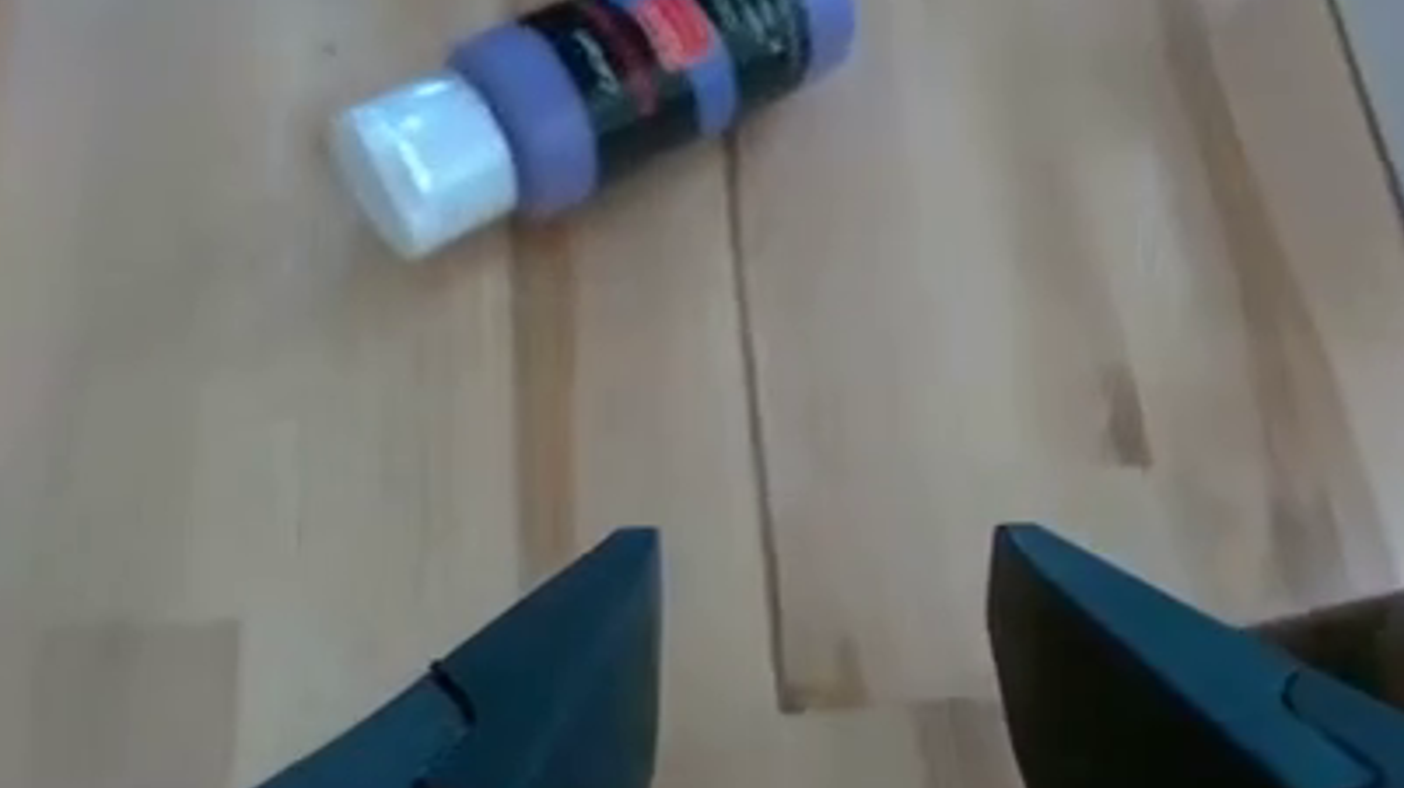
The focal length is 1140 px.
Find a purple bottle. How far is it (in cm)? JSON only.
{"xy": [628, 68], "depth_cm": 19.7}
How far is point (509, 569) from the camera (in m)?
0.19
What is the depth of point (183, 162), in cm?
20.2
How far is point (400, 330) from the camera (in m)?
0.20
